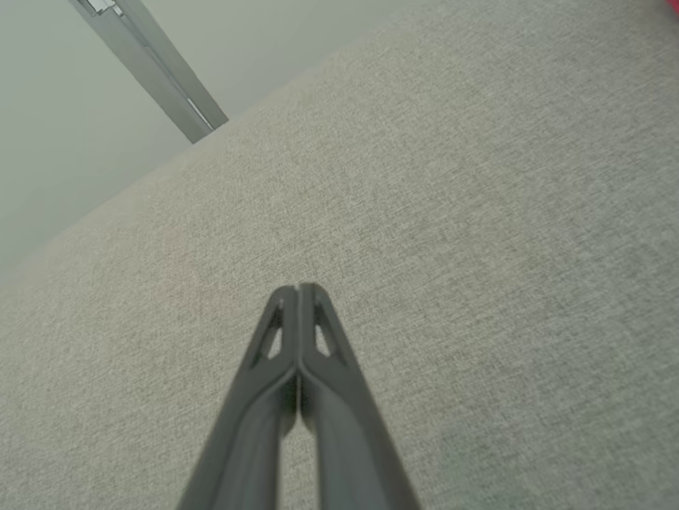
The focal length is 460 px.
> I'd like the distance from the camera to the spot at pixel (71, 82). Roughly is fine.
63 cm
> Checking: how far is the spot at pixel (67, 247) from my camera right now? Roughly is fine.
39 cm
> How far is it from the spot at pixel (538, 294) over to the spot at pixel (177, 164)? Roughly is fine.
33 cm
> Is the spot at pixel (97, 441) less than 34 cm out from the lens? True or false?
true
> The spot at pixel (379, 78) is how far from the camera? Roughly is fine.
31 cm
